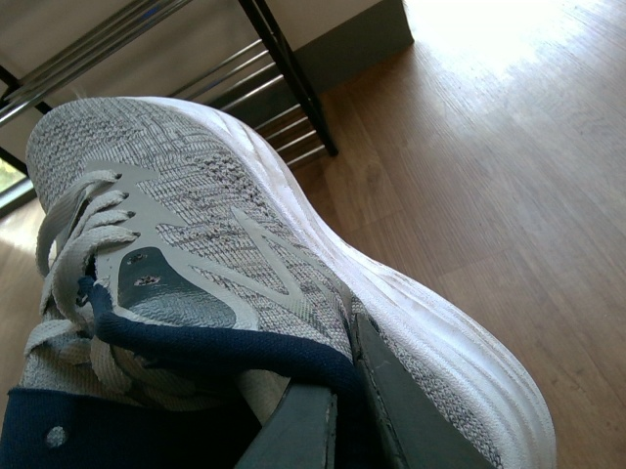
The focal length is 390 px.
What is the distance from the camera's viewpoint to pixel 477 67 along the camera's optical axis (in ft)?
2.49

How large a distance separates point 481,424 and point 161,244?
0.09 metres

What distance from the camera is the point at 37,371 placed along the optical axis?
0.11 metres

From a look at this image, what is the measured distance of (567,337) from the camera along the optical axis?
461mm

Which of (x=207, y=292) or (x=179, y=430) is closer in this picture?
(x=207, y=292)

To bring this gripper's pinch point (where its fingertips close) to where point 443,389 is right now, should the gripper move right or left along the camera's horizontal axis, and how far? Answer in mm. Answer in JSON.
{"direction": "right", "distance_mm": 25}

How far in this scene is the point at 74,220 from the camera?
13.8cm

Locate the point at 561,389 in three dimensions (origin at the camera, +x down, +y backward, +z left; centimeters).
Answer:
(17.1, -43.8, -28.2)

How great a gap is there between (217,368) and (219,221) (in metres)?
0.05

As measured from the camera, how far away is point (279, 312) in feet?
0.27

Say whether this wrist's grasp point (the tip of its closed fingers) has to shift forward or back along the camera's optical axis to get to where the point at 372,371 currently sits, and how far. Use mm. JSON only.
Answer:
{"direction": "back", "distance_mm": 27}

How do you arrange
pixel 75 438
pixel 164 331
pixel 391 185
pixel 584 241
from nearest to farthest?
pixel 164 331
pixel 75 438
pixel 584 241
pixel 391 185

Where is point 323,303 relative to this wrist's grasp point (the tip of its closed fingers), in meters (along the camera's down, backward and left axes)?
(-0.008, 0.013, 0.006)

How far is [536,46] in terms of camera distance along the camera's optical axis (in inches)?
28.62

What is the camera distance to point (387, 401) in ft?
0.22

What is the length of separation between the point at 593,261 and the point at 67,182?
569 millimetres

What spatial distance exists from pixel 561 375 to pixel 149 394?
0.49 metres

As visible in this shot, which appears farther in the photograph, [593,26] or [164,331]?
[593,26]

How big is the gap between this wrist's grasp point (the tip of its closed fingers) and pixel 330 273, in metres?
0.01

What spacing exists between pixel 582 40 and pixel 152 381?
0.88 meters

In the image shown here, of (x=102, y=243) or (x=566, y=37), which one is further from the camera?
(x=566, y=37)

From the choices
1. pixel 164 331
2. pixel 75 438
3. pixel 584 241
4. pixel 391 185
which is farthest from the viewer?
pixel 391 185

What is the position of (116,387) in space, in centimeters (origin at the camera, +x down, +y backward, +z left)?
(4.1, -10.7, 5.5)

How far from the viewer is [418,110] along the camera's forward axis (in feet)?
2.49

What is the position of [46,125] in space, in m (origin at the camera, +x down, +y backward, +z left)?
(-0.051, -0.173, 0.120)

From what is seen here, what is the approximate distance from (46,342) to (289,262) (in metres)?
0.08

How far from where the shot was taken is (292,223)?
139 millimetres
